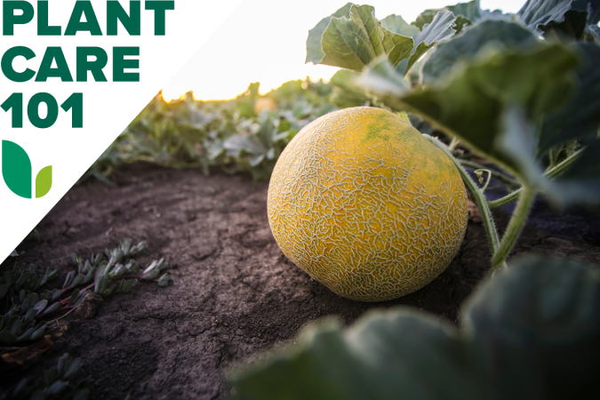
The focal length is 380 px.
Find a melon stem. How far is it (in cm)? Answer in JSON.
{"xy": [475, 198], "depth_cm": 34.6}
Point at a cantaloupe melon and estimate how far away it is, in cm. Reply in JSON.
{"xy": [367, 204], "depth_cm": 31.8}
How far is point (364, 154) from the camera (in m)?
0.325
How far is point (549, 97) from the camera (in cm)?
18.3
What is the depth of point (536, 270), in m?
0.181
